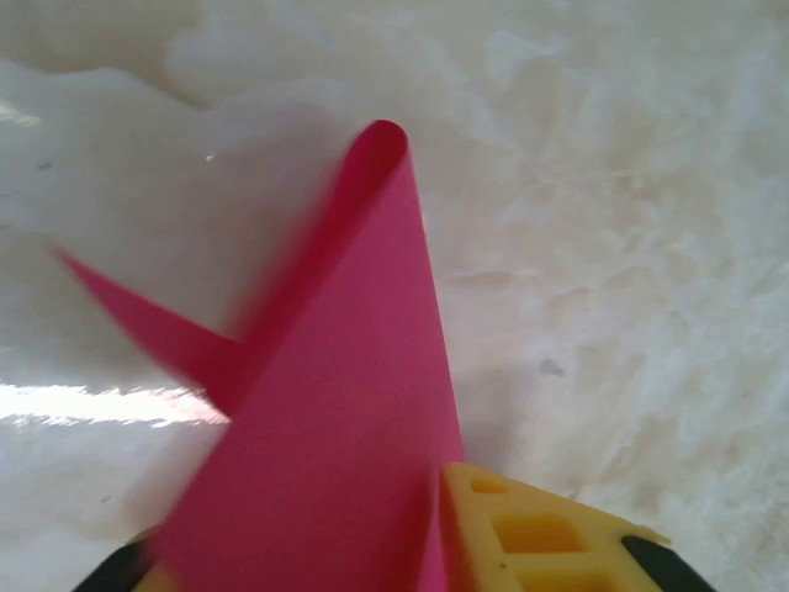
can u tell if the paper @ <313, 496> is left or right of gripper Left
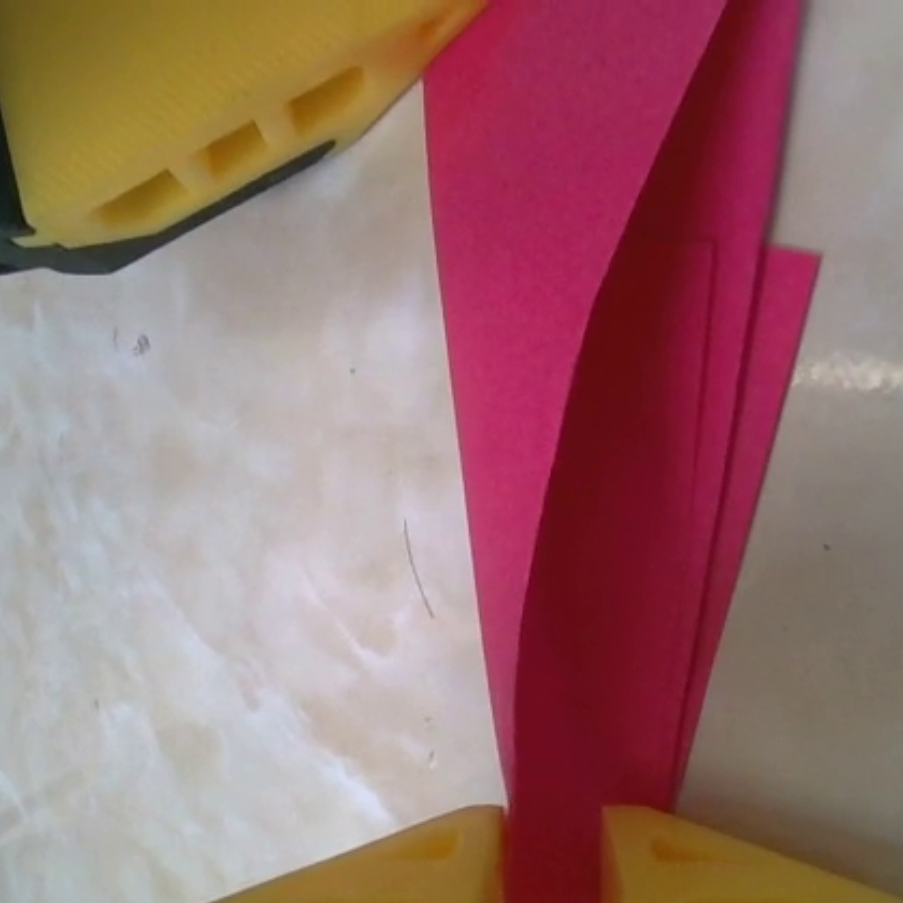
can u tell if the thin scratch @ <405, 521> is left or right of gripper Left
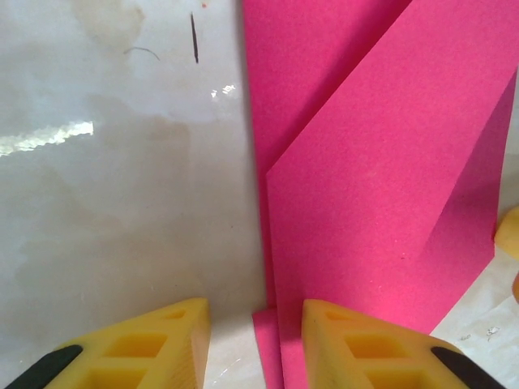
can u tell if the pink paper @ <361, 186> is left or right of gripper Right
